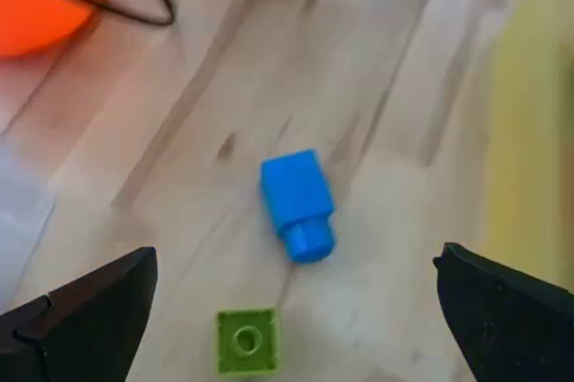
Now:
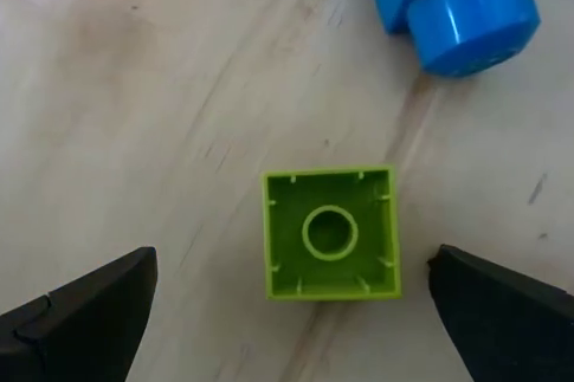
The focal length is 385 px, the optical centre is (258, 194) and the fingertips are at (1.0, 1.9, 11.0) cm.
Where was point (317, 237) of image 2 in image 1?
[241, 343]
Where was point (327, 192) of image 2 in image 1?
[246, 319]
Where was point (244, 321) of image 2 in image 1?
out of view
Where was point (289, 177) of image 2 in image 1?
[226, 313]
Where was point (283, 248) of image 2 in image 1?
[224, 349]
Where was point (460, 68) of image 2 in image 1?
[309, 258]
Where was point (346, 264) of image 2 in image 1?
[255, 357]
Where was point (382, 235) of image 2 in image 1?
[271, 342]
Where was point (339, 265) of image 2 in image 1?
[252, 358]
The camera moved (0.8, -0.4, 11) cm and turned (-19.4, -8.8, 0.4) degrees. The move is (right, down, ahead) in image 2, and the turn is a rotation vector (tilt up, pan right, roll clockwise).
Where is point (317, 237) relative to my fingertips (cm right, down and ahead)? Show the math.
Match in image 1: (241, 343)
Lens distortion: small
Without the rotation = (241, 343) rotated by (19.4, 8.8, -0.4) degrees = (301, 206)
Shift in y = 206 - 237 = -31 px
Pixels from centre = 206 - 194 = 12 px
Depth = (focal length * move down - pixels from centre * move ahead) / shift = (385 * (-0.4) - 12 * 11) / (-31) = (-154 - 132) / (-31) = -286 / (-31) = 9.2 cm
Right of the camera = (x - centre x) * depth / focal length = (317 - 258) * 9.2 / 385 = 1.4 cm
Down from the camera = (y - centre y) * depth / focal length = (237 - 194) * 9.2 / 385 = 1.0 cm
From the fingertips = (right, down, depth) - fingertips = (1.4, 1.0, 9.2) - (1.0, 1.9, 11.0) = (0.4, -0.9, -1.8) cm
Between the fingers? maybe
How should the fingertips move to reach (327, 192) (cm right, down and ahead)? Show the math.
Match in image 1: (246, 319)
Lens distortion: small, but the point shifts too little to triangulate reliably
Estimated depth: about 9.5 cm
Right of the camera = (x - centre x) * depth / focal length = (327 - 258) * 9.5 / 385 = 1.7 cm
Down from the camera = (y - centre y) * depth / focal length = (192 - 194) * 9.5 / 385 = 0.0 cm
From the fingertips = (right, down, depth) - fingertips = (1.7, 0.0, 9.5) - (1.0, 1.9, 11.0) = (0.7, -1.9, -1.5) cm
Between the fingers? no
